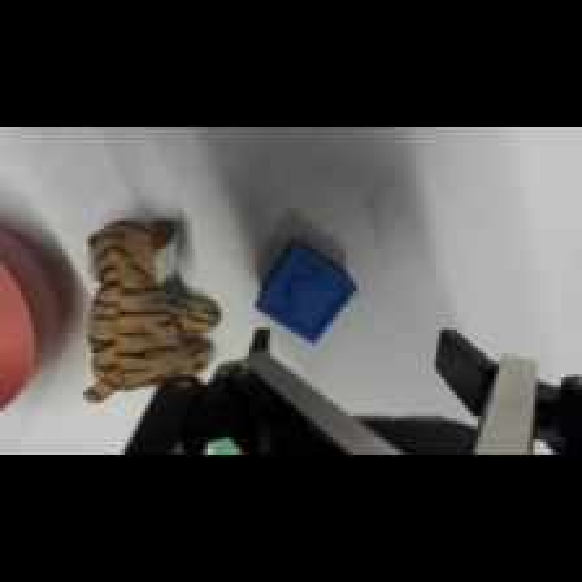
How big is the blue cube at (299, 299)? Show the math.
Real span: about 5.7 cm
Edges: (284, 323), (327, 258)
Apparent span = sqrt((327 - 284)^2 + (323 - 258)^2) = 78 px
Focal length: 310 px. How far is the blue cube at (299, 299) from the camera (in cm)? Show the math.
Distance = focal length * real span / apparent span = 310 * 5.7 / 78 = 22.7 cm
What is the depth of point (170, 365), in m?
0.24
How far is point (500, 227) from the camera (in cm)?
26.8
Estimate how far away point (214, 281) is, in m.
0.28
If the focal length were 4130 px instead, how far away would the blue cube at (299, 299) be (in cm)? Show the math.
Distance = focal length * real span / apparent span = 4130 * 5.7 / 78 = 301.8 cm
